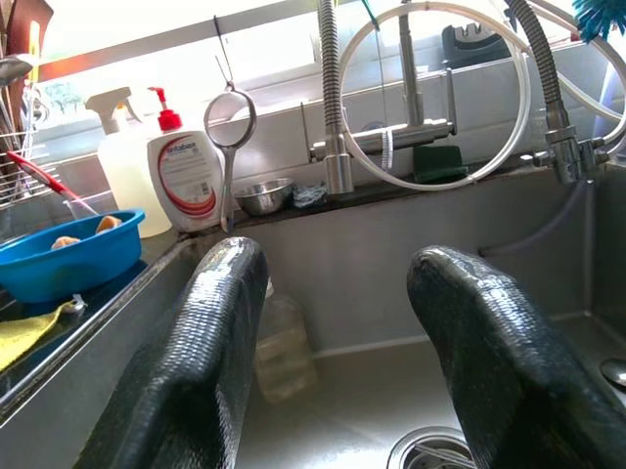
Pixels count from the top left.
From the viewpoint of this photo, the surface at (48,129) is 570 millimeters away.
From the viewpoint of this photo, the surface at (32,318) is 350 millimeters away.
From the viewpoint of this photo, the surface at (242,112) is 535 millimeters away.
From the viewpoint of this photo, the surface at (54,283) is 372 millimeters away.
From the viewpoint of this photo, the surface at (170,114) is 506 millimeters away.
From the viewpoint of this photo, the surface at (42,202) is 558 millimeters away.
